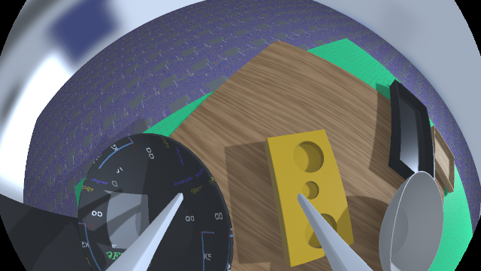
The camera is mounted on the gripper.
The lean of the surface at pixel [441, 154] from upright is 90°.
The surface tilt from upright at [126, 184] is 47°.
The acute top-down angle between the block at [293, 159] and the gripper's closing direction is 82°.
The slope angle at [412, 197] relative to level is 46°.
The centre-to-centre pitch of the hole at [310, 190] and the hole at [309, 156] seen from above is 3.5 centimeters.
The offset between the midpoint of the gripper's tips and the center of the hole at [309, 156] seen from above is 8.0 centimeters.
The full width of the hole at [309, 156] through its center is 3.5 centimeters.
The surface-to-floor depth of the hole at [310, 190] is 0.5 centimeters.
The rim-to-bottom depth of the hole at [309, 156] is 0.8 centimeters.
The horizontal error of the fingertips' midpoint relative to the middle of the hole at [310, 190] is 6.5 centimeters.
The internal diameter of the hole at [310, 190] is 1.8 centimeters.
